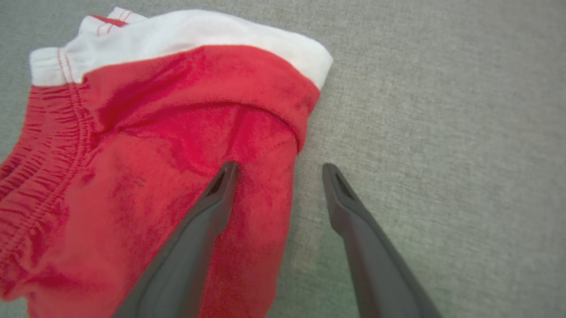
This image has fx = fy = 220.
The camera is 11 cm above the table.
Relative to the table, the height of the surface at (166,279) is 5 cm.
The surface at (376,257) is 4 cm above the table.
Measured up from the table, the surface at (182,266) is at 5 cm.
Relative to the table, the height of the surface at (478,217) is 0 cm.
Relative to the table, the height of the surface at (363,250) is 4 cm.
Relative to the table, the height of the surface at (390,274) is 4 cm.
